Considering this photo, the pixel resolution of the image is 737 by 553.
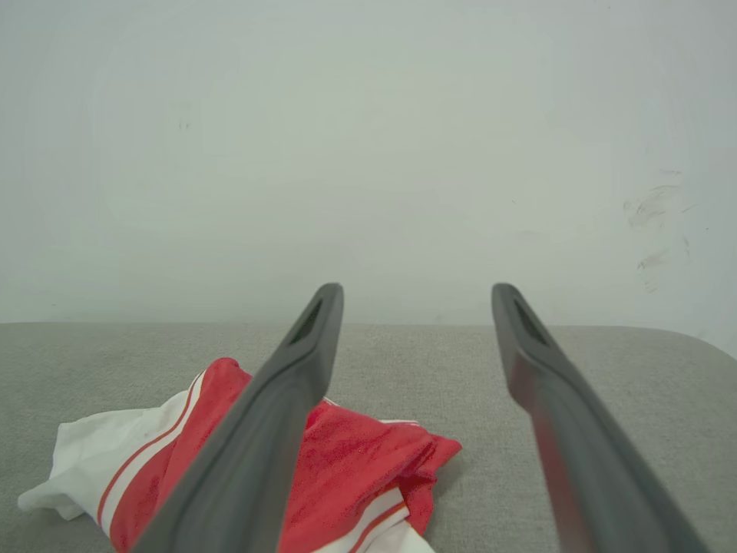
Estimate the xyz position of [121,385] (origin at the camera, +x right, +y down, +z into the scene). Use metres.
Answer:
(-0.241, 0.107, 0.389)

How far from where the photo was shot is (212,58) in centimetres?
58.2

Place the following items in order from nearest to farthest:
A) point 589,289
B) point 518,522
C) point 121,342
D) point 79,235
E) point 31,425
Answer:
point 518,522
point 31,425
point 121,342
point 589,289
point 79,235

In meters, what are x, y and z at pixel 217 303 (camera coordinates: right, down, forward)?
(-0.280, 0.051, 0.733)

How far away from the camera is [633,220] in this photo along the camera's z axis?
0.544 meters

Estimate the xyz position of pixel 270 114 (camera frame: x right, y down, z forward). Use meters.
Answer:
(-0.151, -0.251, 0.594)

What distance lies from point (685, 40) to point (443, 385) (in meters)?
0.574

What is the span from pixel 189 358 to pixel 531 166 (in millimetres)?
527

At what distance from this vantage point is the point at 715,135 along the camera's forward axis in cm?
48.0

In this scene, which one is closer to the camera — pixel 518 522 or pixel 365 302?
pixel 518 522

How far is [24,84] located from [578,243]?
0.956 metres

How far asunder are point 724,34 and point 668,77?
3.52 inches

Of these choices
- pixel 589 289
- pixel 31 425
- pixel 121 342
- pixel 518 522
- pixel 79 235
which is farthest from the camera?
pixel 79 235

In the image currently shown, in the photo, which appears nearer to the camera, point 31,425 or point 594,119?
point 31,425

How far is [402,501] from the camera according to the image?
0.224m

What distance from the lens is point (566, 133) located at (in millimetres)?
521

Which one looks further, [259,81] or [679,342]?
[259,81]

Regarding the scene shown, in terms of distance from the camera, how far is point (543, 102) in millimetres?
514

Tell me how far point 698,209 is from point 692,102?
0.529ft

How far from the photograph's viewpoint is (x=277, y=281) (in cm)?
69.4

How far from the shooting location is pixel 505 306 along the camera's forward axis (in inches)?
3.57

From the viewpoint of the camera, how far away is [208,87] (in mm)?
598

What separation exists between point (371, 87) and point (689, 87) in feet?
1.506
